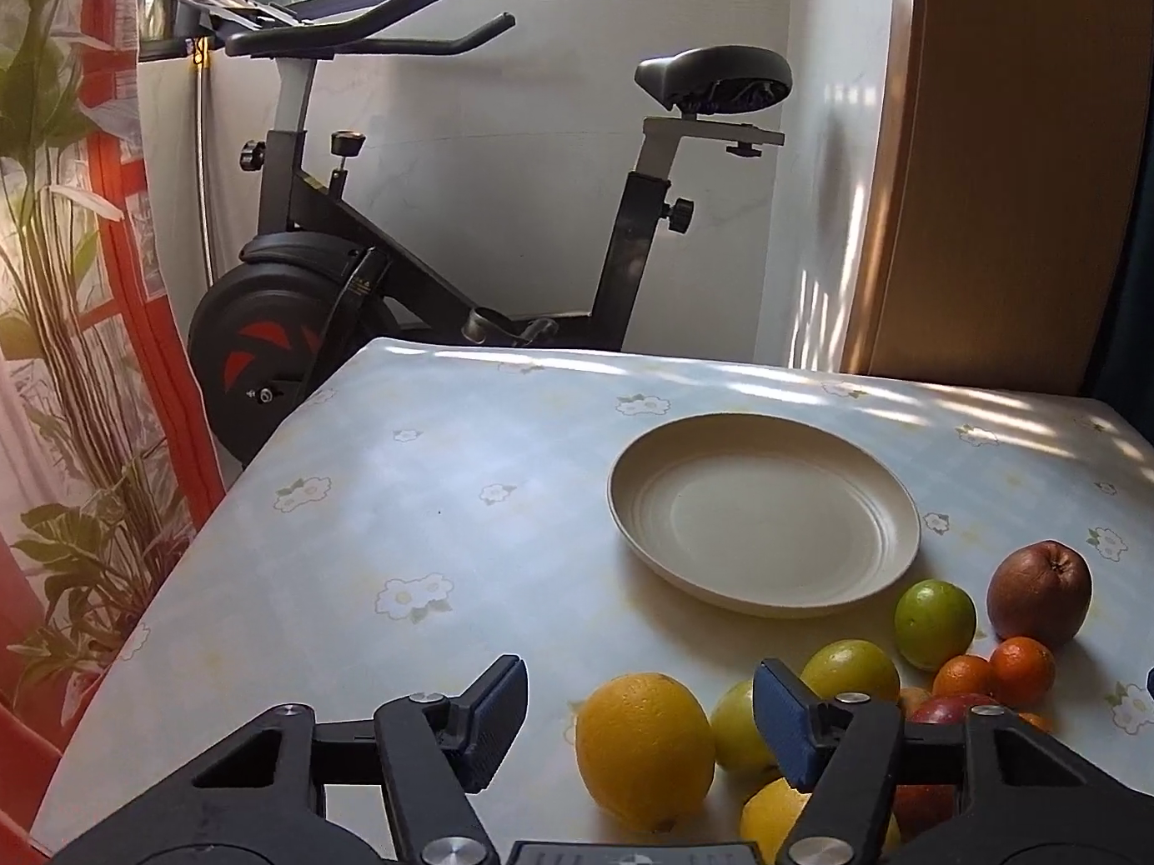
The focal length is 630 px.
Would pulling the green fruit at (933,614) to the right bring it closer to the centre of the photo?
no
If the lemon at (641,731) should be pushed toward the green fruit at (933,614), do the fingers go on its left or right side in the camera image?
left
